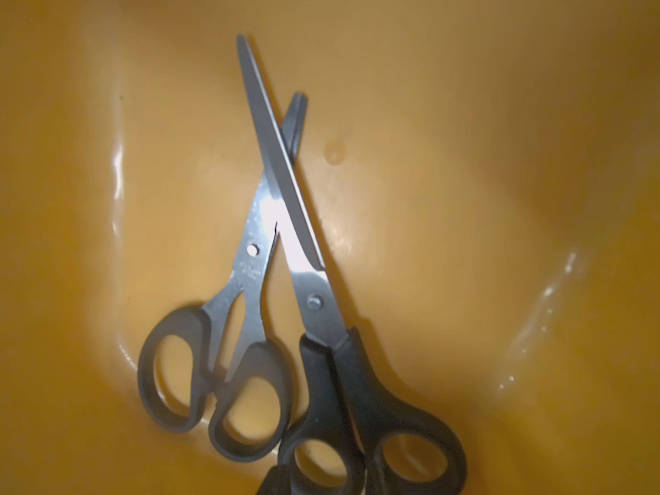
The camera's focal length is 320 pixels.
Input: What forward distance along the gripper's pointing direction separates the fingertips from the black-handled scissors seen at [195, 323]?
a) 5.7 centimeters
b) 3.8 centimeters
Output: b) 3.8 centimeters
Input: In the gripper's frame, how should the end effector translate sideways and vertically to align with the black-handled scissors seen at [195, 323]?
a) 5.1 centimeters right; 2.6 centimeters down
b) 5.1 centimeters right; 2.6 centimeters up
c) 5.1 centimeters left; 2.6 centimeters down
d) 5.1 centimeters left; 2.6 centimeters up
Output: d) 5.1 centimeters left; 2.6 centimeters up
